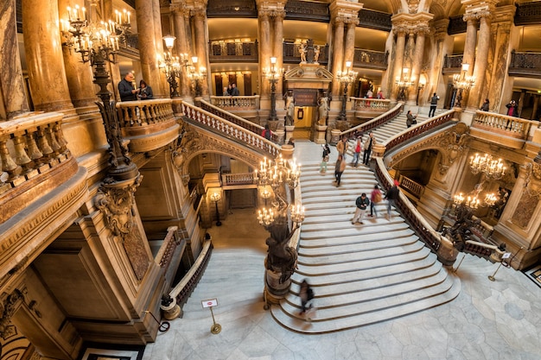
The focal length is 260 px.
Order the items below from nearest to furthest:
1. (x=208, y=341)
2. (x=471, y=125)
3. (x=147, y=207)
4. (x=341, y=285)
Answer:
(x=208, y=341) → (x=341, y=285) → (x=147, y=207) → (x=471, y=125)

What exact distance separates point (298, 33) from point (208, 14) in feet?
22.1

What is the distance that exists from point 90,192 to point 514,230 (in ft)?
46.3

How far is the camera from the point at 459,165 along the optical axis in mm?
13297

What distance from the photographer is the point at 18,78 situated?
12.8ft

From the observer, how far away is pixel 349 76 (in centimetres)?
1495

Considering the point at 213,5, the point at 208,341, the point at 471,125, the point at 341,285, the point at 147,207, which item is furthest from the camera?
the point at 213,5

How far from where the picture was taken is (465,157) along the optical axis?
13094 millimetres

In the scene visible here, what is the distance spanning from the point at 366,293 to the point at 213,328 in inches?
169

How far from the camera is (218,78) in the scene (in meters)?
19.1

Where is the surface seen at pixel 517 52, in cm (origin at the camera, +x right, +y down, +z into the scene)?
(1210, -627, 1271)

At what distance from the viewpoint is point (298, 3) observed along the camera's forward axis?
15.5 metres

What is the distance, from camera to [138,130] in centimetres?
632

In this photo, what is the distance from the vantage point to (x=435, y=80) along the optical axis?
17.5 metres

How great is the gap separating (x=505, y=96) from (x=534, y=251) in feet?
26.9

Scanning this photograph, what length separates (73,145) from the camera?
4.59m

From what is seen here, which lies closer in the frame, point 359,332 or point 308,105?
point 359,332

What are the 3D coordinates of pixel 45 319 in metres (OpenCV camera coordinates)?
(-4.58, 2.85, 5.27)

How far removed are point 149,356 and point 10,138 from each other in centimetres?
550

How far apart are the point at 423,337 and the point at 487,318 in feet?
7.26

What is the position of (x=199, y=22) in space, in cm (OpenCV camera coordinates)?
(-388, -856, 1411)

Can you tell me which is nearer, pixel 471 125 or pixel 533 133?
pixel 533 133
